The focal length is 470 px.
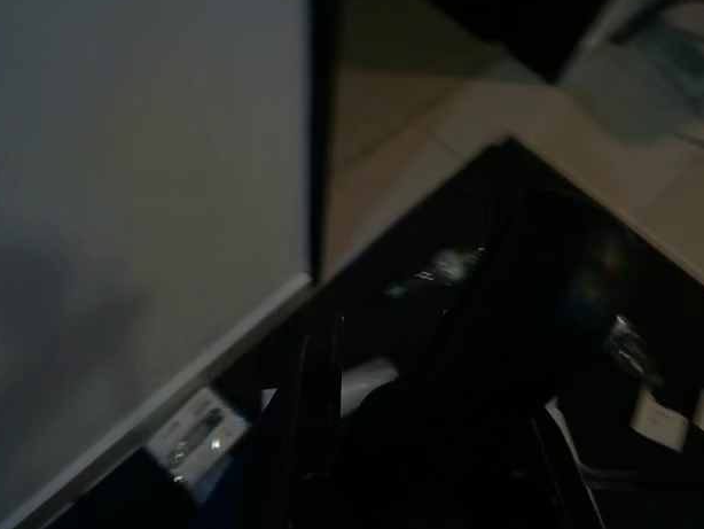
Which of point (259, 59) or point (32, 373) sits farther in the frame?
point (32, 373)

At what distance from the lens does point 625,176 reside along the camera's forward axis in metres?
0.933

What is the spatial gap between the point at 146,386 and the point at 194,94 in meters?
0.416

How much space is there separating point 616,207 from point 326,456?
0.989m

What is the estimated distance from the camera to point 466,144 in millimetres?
945

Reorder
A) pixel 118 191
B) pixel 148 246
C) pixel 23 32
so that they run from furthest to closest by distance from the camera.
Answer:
pixel 148 246 → pixel 118 191 → pixel 23 32

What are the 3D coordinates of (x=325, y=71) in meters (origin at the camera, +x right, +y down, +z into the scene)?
(-0.021, -0.148, 0.357)

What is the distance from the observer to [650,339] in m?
0.779

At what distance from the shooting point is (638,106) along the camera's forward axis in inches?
39.91

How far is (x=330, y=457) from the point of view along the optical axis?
0.229ft

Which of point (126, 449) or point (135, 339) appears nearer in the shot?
point (135, 339)

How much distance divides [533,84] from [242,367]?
0.854m

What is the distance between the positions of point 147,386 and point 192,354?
65 millimetres

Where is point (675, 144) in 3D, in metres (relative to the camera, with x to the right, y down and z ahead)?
(0.681, -0.254, 0.976)

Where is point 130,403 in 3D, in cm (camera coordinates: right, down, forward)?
(-28.0, 17.5, 58.8)

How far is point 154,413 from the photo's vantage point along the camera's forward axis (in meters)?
0.639

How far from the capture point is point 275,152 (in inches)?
16.62

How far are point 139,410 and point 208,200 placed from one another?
1.207 ft

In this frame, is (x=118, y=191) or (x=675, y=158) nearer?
(x=118, y=191)

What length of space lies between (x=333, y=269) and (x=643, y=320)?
1.771ft

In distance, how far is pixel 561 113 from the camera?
0.995 meters

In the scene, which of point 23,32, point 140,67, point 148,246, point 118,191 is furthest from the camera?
point 148,246

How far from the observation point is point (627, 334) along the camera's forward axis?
0.765 meters
